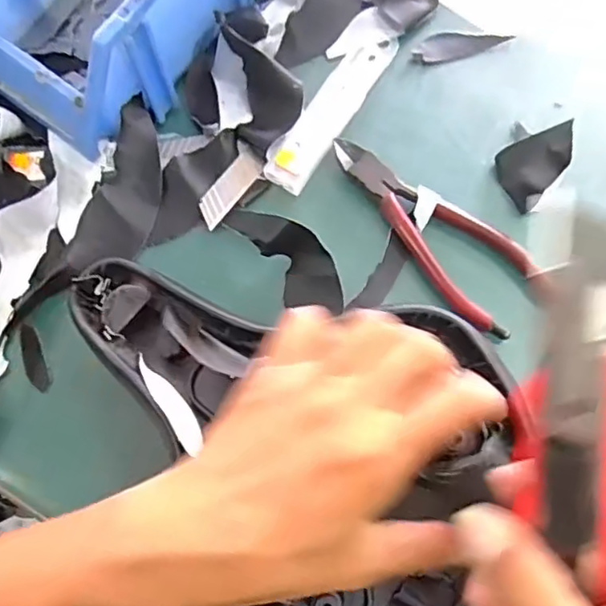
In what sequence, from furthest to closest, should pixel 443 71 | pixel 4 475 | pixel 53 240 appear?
pixel 443 71, pixel 53 240, pixel 4 475

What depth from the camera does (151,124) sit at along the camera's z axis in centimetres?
36.6

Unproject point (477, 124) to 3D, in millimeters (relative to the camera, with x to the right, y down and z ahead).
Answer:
(110, -109, 384)

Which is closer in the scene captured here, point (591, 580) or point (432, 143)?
point (591, 580)

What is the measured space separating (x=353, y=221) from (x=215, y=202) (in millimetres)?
85

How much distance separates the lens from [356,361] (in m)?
0.214

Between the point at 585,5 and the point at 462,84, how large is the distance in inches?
4.15

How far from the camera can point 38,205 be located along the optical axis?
0.351 meters

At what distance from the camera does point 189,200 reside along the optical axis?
365 mm

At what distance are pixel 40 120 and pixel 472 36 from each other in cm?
27.8

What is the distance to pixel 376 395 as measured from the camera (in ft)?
0.672

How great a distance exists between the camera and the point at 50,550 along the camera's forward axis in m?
0.195

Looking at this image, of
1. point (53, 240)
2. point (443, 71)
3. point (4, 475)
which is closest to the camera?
point (4, 475)

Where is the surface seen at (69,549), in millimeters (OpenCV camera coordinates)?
(-82, 87, 192)

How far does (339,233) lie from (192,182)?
9.6 cm

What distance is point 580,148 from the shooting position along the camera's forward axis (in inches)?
14.79

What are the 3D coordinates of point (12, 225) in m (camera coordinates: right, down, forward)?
(-0.170, -0.042, 0.348)

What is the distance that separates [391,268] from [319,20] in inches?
6.83

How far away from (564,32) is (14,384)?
1.351ft

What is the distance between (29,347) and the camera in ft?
1.112

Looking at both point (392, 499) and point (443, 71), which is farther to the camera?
point (443, 71)

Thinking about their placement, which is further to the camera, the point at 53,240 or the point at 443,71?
the point at 443,71

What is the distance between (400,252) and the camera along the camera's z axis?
0.353m
